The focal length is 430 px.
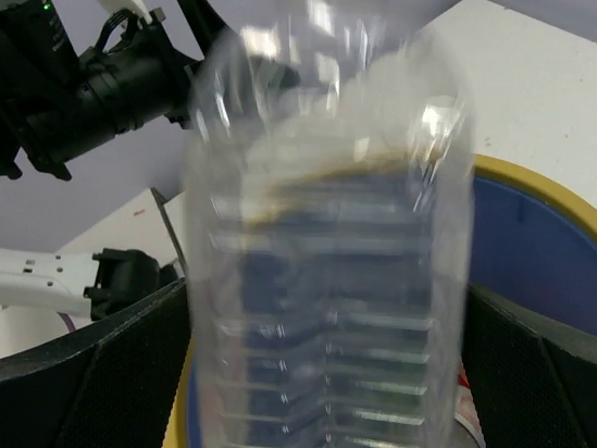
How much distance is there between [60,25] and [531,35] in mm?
685

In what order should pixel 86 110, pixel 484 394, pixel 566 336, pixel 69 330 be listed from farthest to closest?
pixel 69 330 → pixel 86 110 → pixel 484 394 → pixel 566 336

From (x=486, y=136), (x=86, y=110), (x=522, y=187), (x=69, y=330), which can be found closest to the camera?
(x=522, y=187)

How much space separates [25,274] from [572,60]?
30.39 inches

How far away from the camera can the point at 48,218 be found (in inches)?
29.45

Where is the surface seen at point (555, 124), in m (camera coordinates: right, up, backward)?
(0.351, 0.136, -0.559)

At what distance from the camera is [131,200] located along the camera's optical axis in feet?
2.618

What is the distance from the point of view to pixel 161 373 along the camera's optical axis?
0.391ft

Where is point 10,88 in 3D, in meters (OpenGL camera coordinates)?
(-0.183, 0.086, -0.281)

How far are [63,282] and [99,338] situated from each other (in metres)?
0.440

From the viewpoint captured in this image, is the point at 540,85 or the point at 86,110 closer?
the point at 86,110

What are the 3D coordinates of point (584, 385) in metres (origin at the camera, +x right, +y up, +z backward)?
(0.048, -0.027, -0.068)

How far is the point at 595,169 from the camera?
50.2 cm

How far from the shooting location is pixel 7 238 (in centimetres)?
74.0

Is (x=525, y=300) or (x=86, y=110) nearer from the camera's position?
(x=525, y=300)

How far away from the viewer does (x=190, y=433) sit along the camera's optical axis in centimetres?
24.5

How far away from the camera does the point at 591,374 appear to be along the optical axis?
0.217 ft

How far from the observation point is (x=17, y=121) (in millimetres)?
296

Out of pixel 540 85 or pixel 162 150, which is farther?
pixel 162 150

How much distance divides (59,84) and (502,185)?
289mm

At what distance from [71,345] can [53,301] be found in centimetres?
44.9

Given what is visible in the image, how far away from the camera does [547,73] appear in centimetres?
61.3

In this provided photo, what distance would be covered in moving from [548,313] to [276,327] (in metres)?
0.219
